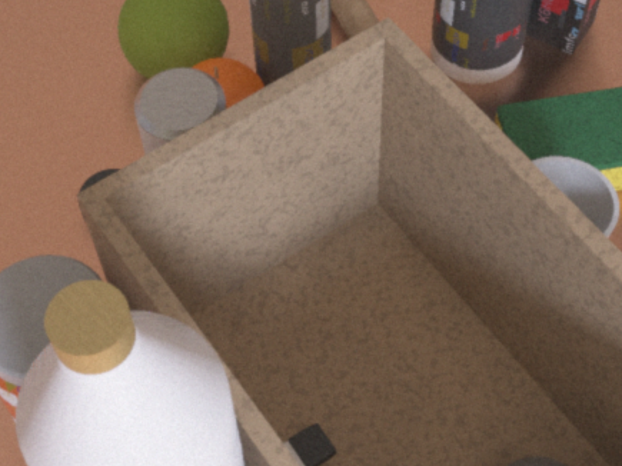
How far is the sponge at (586,132) from me, looking through this camera?
(A) 78.9 cm
(B) 256.0 cm
(C) 461.3 cm
(D) 142.1 cm
-> (A)
How far is the can at (288,2) from me, looking through this camera?
(A) 74.1 cm
(B) 140.4 cm
-> (A)
How far is the point at (534,323) from me, looking through this camera?
(A) 326.3 cm
(B) 68.8 cm
(C) 149.9 cm
-> (B)
How far is the point at (183,399) from me, looking through this camera?
(A) 22.0 cm
(B) 93.2 cm
(C) 191.7 cm
(D) 45.3 cm
-> (D)
How far is the point at (604,450) from me, looking through this camera?
(A) 41.9 cm
(B) 69.8 cm
(C) 116.2 cm
(D) 25.2 cm
-> (B)
